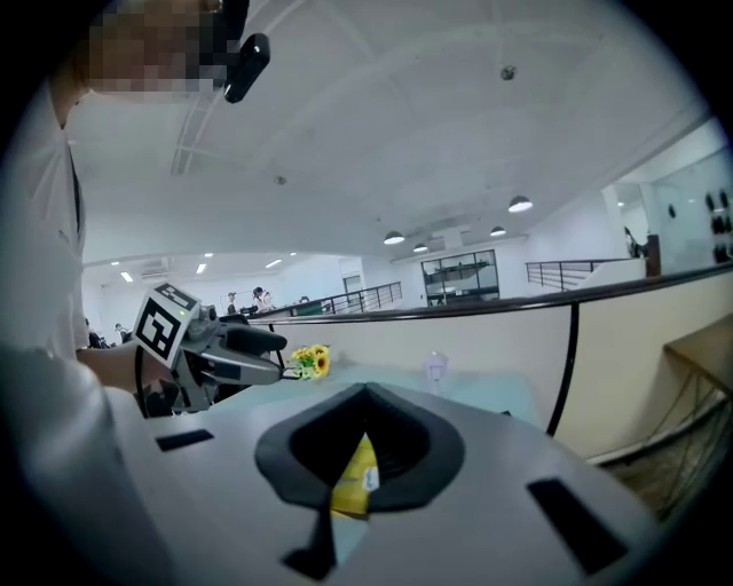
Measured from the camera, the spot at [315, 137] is 2.09 m away.
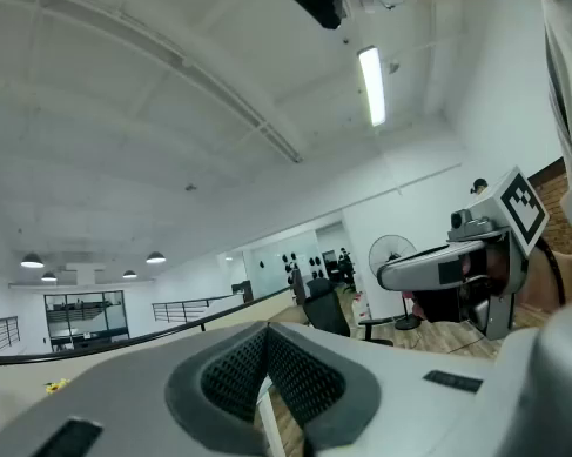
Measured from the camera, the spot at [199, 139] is 2.54 m away.
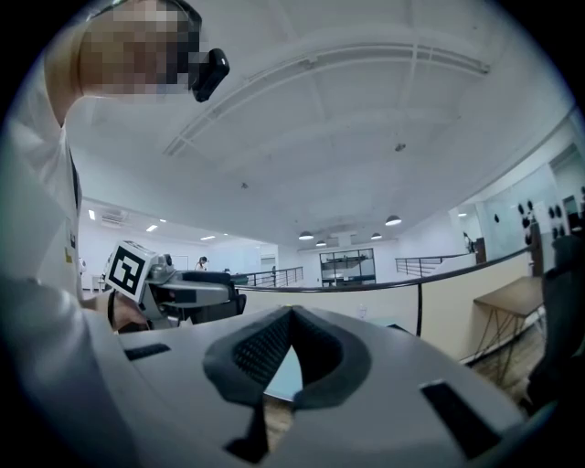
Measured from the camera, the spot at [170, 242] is 5.34 m away.
